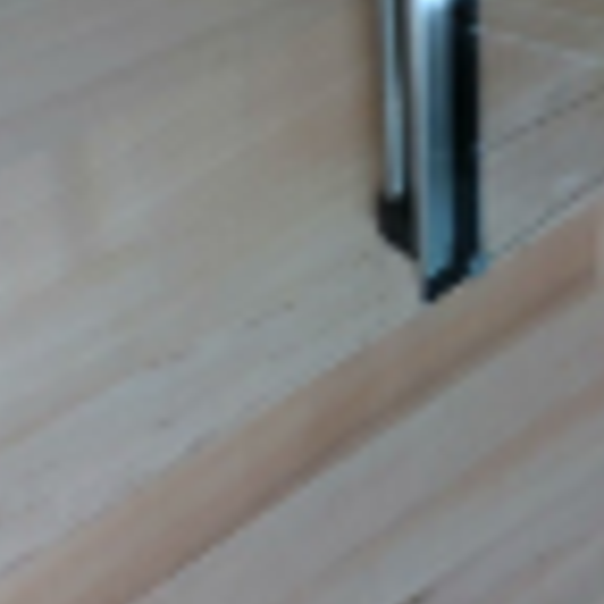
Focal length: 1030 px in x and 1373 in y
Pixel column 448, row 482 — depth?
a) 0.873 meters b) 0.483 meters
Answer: b
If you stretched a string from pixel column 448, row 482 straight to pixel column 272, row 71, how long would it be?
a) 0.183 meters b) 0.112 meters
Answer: a
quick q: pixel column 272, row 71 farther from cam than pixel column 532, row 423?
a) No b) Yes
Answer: a
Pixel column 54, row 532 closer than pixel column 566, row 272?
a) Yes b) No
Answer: a
